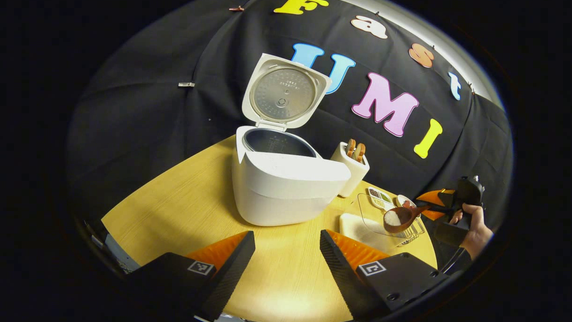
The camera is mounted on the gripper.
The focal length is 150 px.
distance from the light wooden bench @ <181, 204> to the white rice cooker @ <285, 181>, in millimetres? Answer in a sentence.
Taking depth into account, the light wooden bench @ <181, 204> and the white rice cooker @ <285, 181> are 273 millimeters apart.
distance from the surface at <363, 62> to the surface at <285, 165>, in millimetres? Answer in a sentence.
Taking depth into account, the surface at <363, 62> and the surface at <285, 165> are 768 millimeters apart.
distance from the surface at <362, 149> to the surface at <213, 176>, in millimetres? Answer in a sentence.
Taking depth into account, the surface at <362, 149> and the surface at <213, 176> are 515 millimeters apart.
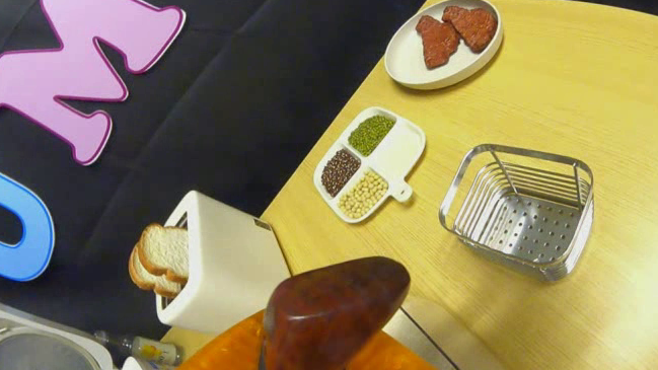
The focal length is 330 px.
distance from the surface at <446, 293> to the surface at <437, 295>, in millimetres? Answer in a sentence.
Taking depth into account, the surface at <446, 293> and the surface at <437, 295> are 10 millimeters apart.
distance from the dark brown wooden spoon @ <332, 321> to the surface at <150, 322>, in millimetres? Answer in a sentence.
Taking depth into account, the dark brown wooden spoon @ <332, 321> and the surface at <150, 322> are 829 millimeters apart.
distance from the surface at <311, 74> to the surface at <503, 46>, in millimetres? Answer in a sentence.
Taking depth into account, the surface at <311, 74> and the surface at <503, 46> are 394 millimeters apart.
